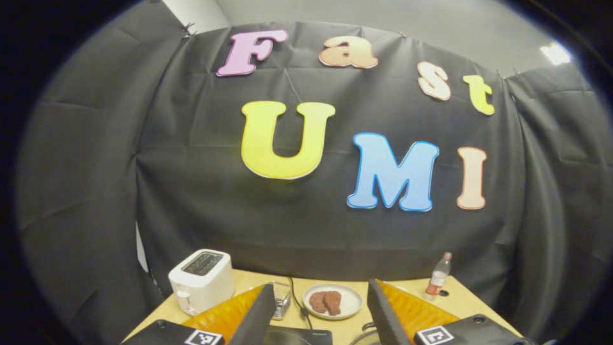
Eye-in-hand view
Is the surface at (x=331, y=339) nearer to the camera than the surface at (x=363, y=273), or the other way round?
Closer: the surface at (x=331, y=339)

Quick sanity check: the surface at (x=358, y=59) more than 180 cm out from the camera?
No.

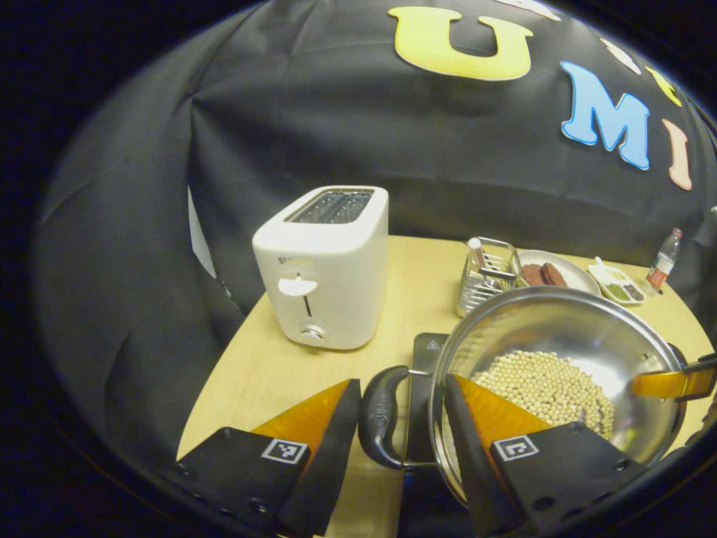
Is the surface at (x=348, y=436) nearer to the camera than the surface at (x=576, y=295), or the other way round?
Closer: the surface at (x=348, y=436)

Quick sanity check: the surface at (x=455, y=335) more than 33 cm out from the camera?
No.

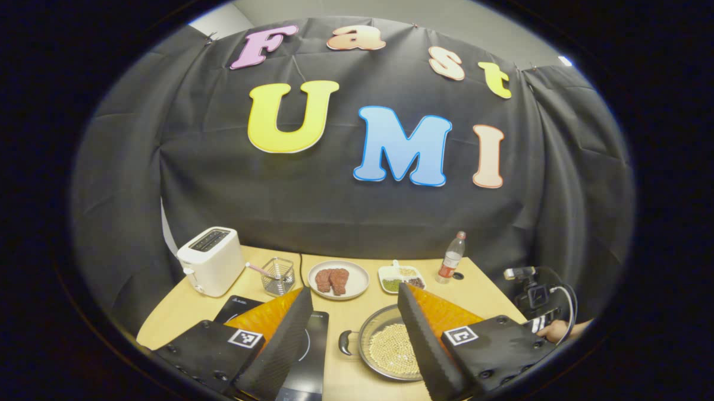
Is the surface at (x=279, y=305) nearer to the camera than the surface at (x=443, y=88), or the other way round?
Closer: the surface at (x=279, y=305)

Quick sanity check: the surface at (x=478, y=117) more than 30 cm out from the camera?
Yes.

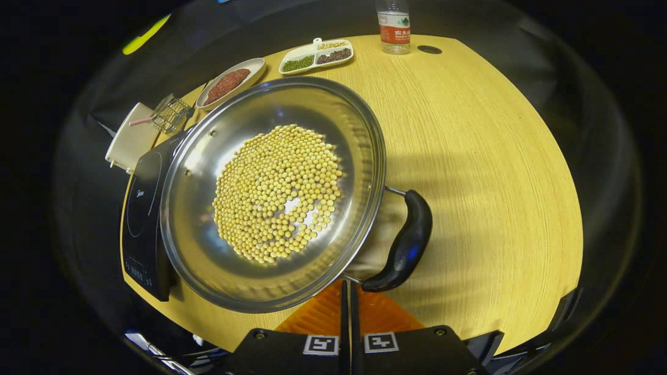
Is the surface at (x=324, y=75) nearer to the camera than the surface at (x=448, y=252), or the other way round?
Closer: the surface at (x=448, y=252)

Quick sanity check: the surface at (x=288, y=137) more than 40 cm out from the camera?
No.

